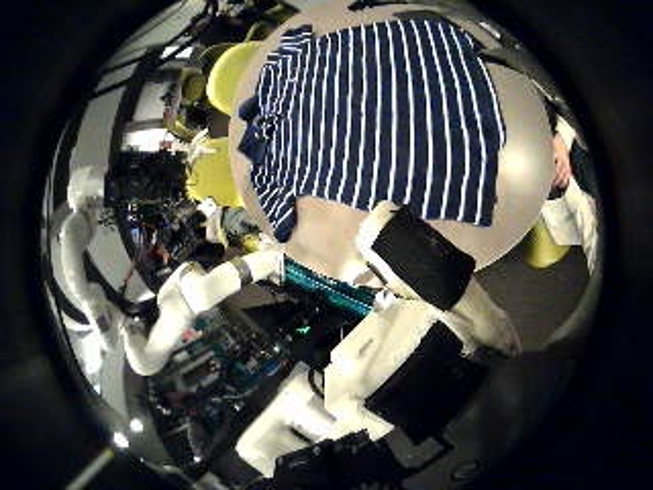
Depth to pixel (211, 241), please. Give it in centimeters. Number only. 137.0
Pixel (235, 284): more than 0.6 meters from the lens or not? Nope
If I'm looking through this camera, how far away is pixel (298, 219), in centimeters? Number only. 36.5
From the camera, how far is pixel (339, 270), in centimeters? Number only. 33.7
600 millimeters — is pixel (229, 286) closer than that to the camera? Yep
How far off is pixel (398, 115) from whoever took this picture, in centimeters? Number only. 18.6
